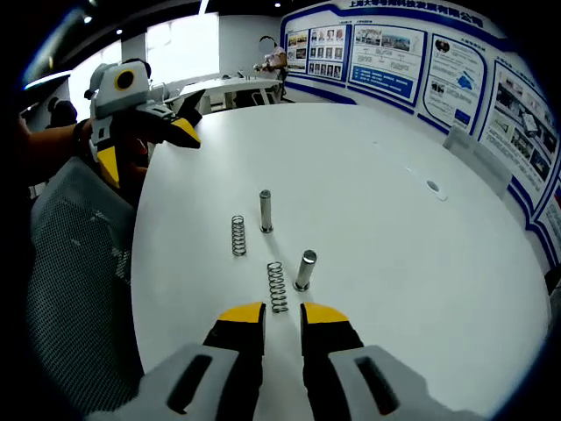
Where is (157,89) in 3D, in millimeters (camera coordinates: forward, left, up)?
(2204, 2356, 2375)

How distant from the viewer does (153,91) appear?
7.113 ft

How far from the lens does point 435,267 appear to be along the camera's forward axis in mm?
190

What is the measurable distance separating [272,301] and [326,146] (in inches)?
14.50

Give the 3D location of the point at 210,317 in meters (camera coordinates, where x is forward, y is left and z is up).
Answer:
(0.150, 0.071, -0.097)

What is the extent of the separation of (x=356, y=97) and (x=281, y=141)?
2619mm

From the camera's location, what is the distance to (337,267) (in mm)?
196

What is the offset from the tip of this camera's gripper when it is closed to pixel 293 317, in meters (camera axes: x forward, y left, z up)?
(0.031, -0.005, -0.033)

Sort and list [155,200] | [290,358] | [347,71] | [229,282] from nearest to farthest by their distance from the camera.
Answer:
1. [290,358]
2. [229,282]
3. [155,200]
4. [347,71]

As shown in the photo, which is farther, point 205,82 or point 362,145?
point 205,82

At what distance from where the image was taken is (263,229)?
0.745ft

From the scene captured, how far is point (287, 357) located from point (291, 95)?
462.8 centimetres

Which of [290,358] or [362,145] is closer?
[290,358]

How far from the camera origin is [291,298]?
170 mm

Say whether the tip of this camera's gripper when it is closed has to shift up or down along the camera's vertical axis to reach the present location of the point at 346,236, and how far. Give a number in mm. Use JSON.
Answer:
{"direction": "up", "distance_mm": 36}

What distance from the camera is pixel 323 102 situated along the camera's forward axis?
2881mm

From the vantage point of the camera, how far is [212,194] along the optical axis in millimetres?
273

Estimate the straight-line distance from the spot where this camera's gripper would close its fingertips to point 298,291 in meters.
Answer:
0.052

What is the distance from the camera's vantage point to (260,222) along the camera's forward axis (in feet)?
0.778

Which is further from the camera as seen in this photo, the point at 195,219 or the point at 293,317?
the point at 195,219

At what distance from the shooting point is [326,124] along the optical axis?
528mm

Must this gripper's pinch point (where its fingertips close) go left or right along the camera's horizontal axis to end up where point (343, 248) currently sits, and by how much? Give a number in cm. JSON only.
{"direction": "right", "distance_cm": 6.7}

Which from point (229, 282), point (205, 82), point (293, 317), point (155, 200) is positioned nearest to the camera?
point (293, 317)

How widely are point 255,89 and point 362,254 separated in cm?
242.7

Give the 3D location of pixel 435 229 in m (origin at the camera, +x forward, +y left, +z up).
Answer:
(0.239, -0.260, -0.022)

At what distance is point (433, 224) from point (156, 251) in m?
0.432

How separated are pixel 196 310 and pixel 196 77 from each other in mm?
4635
